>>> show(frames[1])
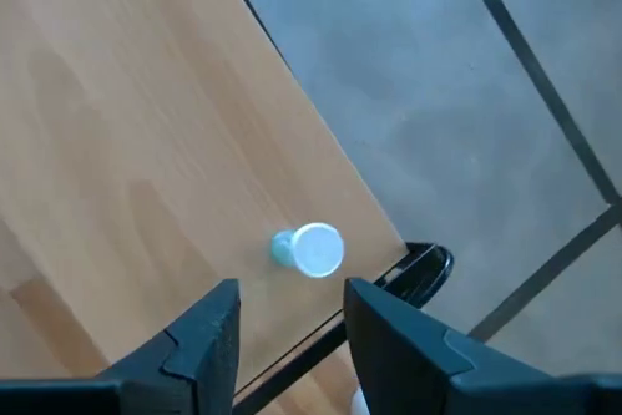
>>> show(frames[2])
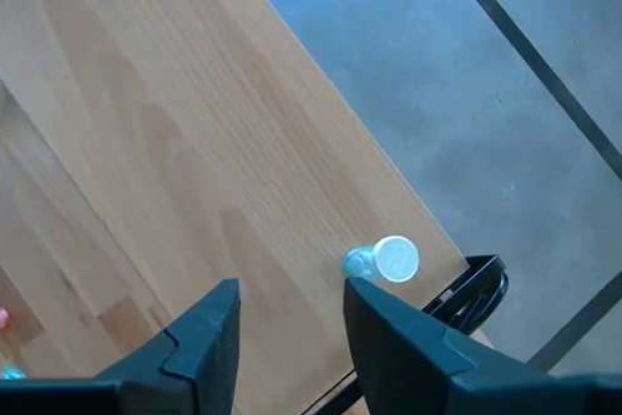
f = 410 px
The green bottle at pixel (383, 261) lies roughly 13.1 cm from the fingertips.
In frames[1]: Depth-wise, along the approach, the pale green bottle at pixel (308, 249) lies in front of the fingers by 8.5 cm.
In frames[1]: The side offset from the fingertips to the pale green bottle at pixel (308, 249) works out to 1.2 cm right.
